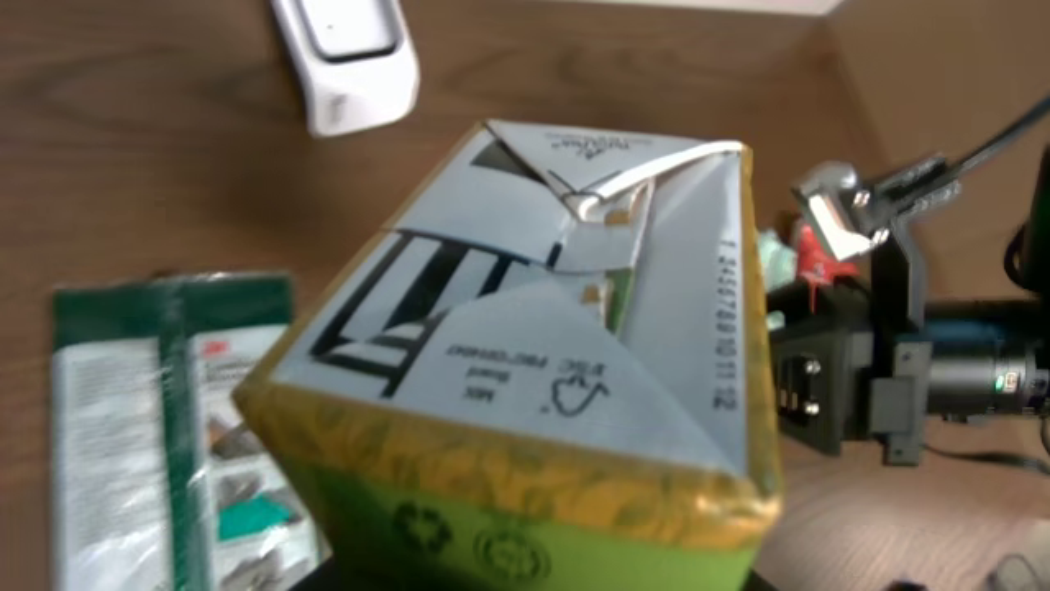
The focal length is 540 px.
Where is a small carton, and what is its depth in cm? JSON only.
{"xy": [509, 407], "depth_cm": 5.2}
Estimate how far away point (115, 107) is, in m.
0.381
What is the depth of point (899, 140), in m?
0.814
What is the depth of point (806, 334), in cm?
24.2
